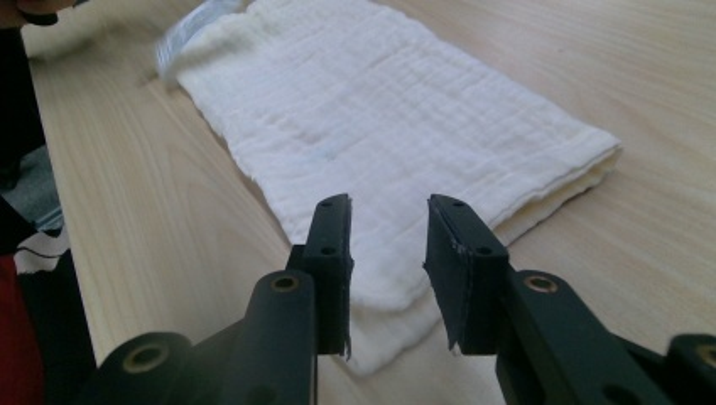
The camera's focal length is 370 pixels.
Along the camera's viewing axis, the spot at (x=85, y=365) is 22.6cm out.
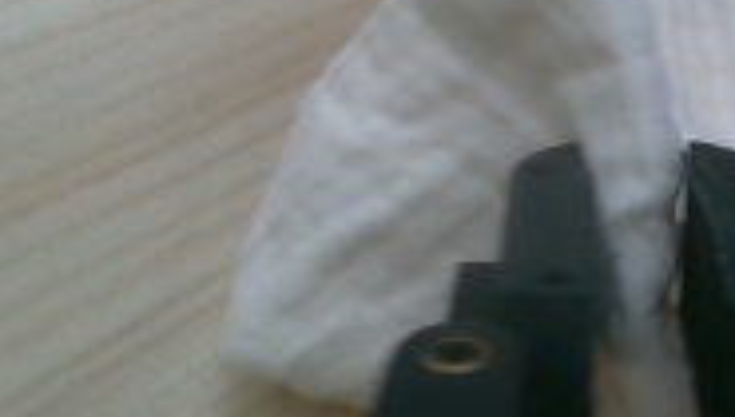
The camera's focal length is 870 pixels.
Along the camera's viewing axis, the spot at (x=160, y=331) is 13.3cm out.
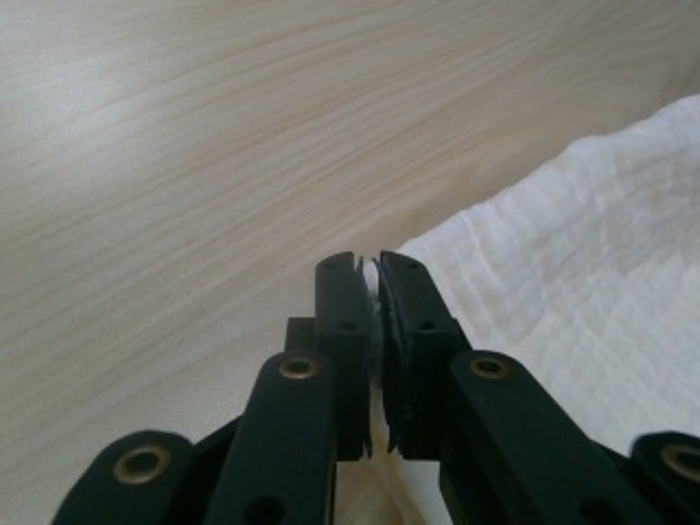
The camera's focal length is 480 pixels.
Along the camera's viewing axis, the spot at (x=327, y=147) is 19.0cm out.
